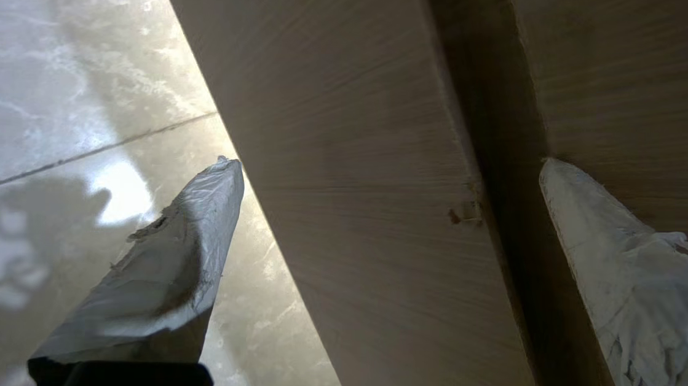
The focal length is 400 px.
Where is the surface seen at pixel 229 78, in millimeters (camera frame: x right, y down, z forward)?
(-75, -75, 262)

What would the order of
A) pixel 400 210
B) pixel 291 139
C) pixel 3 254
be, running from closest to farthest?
pixel 400 210
pixel 291 139
pixel 3 254

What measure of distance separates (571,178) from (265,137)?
0.186 m

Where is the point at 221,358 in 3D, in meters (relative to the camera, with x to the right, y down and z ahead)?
(-0.158, 0.214, 0.515)

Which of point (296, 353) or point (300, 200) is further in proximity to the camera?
point (296, 353)

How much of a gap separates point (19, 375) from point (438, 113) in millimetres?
506

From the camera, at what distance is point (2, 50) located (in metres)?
0.411

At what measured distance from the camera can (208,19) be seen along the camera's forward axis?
0.254 metres

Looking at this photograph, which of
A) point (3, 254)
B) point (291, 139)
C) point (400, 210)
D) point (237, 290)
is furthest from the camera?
point (237, 290)

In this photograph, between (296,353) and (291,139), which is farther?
(296,353)

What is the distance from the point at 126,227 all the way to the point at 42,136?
0.125 m

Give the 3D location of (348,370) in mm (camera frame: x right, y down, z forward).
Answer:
(4, 139, 307)

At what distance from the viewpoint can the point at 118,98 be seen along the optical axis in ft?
1.515

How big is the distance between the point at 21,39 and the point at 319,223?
40.1 centimetres

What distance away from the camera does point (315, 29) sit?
0.172 metres

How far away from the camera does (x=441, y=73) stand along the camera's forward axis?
0.135 meters

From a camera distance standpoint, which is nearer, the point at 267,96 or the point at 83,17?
the point at 267,96

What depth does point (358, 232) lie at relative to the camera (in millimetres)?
212

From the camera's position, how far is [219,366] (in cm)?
51.6

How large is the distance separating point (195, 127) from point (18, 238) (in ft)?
0.700

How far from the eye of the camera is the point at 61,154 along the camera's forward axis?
17.12 inches

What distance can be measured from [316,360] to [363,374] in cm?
32.1

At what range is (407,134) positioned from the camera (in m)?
0.154
